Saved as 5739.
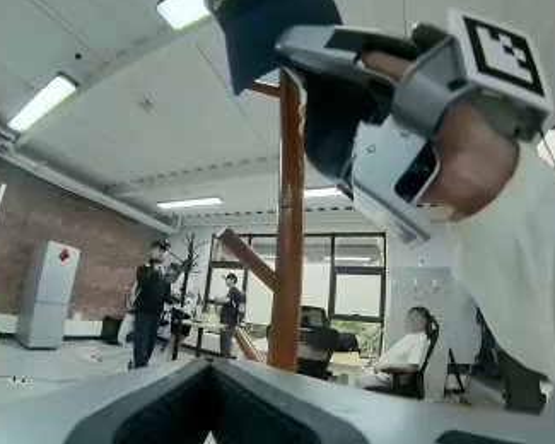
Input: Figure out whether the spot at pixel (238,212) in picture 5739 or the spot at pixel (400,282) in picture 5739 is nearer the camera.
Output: spot at pixel (400,282) in picture 5739
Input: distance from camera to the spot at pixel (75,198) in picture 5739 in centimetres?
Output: 319
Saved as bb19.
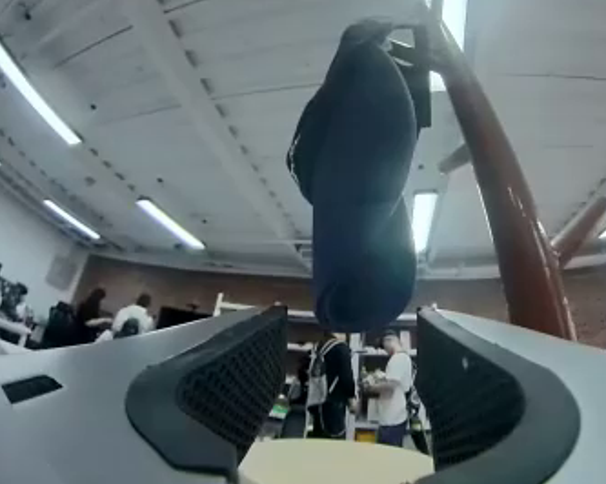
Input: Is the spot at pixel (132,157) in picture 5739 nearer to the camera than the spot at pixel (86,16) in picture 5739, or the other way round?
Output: spot at pixel (86,16) in picture 5739
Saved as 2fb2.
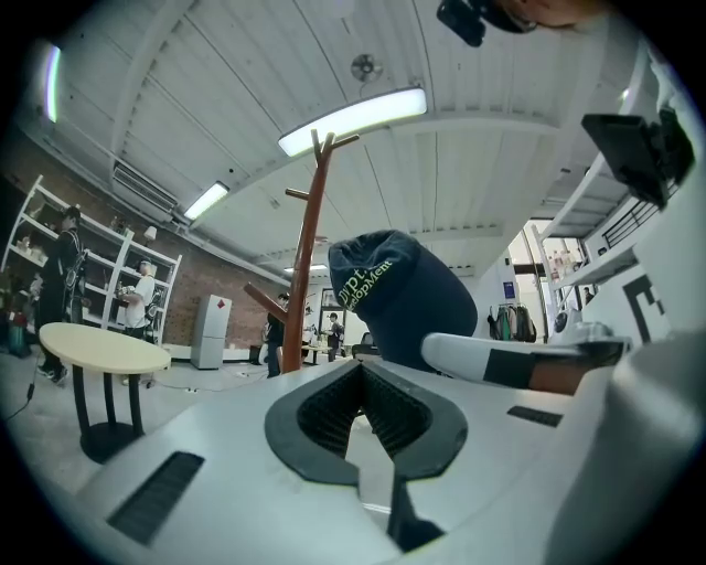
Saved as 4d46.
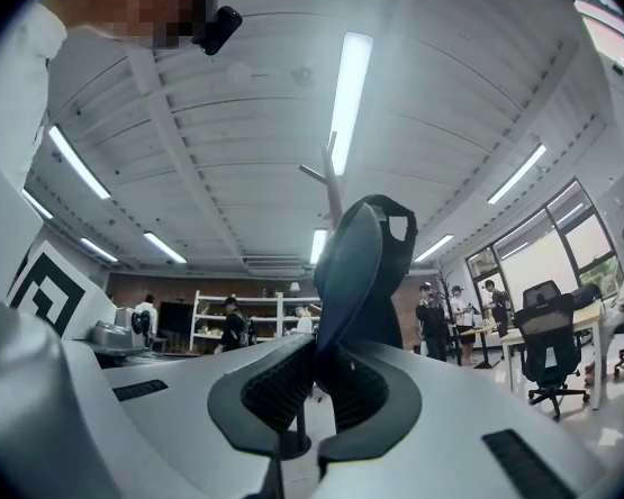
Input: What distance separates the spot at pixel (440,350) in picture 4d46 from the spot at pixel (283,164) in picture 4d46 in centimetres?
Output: 308
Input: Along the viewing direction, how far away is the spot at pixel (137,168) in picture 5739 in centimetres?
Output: 323
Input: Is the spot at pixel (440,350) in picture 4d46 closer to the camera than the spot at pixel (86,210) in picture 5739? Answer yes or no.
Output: Yes
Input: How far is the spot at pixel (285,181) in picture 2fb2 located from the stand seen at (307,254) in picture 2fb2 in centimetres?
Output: 206
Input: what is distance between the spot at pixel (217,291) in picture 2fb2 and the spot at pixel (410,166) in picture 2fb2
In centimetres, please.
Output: 426
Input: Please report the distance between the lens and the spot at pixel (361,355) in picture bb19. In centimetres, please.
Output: 311
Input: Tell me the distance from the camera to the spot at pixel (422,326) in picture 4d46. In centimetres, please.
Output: 200
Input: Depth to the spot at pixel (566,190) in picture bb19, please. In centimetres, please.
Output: 199
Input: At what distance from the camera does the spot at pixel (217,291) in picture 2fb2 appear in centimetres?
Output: 309
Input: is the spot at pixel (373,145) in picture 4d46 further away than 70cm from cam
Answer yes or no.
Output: Yes
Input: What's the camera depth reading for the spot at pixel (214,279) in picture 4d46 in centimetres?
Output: 392
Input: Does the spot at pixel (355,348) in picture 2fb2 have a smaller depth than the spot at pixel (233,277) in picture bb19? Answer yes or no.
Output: Yes
